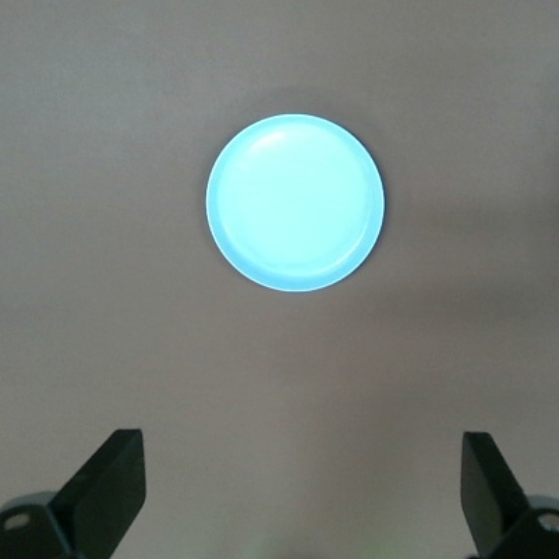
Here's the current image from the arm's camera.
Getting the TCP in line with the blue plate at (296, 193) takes 3 centimetres to the left and 10 centimetres up.
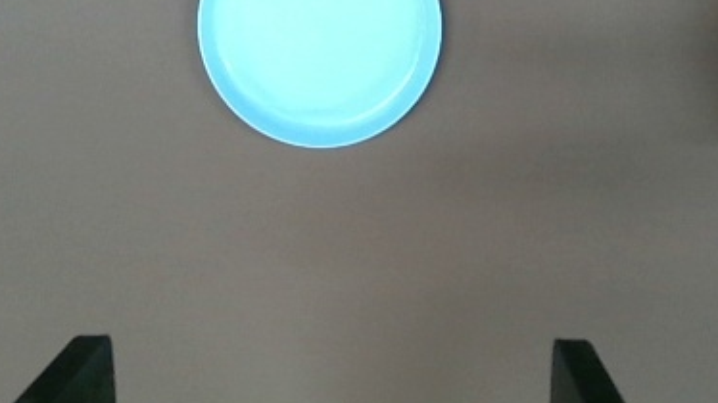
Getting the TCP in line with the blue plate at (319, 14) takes 4 centimetres to the left and 9 centimetres up.
